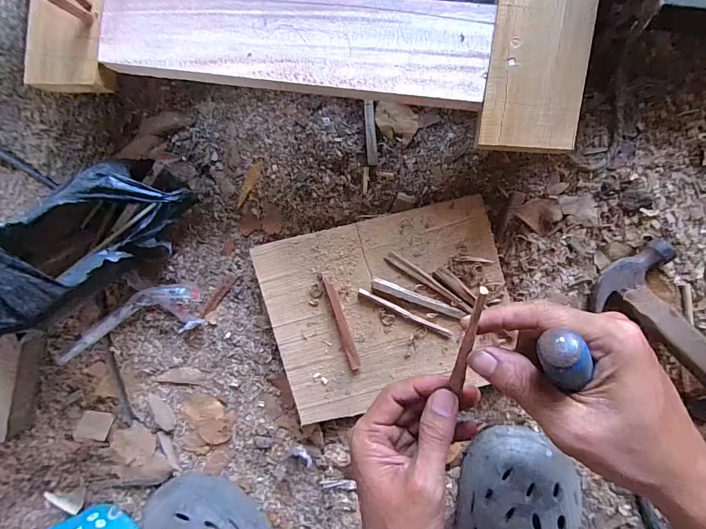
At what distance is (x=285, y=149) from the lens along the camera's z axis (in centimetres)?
42.9

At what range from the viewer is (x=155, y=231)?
430 millimetres

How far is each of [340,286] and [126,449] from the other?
355 millimetres

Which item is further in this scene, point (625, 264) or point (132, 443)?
point (132, 443)

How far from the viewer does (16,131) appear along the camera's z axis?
1.616ft

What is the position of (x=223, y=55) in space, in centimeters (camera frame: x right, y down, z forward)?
(-11.4, -18.5, 32.9)

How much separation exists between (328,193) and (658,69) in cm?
35.2

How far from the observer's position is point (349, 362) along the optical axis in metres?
0.41

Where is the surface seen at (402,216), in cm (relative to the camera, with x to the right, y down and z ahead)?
(5.2, -5.0, 38.6)

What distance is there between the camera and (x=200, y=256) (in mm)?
466

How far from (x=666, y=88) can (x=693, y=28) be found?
0.06 meters

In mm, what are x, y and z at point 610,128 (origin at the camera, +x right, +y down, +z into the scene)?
(259, -137, 360)

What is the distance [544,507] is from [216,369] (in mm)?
389

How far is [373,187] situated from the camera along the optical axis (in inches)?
16.48

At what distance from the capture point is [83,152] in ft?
1.59

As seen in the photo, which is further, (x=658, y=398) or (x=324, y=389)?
(x=324, y=389)

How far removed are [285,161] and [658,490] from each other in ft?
1.34

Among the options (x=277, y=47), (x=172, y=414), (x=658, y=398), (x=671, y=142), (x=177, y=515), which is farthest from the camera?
(x=172, y=414)

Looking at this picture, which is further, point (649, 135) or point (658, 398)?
point (649, 135)

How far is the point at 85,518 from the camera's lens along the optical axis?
509mm

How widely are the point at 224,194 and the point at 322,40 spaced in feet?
0.71

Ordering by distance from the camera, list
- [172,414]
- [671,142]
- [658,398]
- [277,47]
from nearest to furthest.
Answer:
[658,398] < [277,47] < [671,142] < [172,414]

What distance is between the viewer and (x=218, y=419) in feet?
1.59
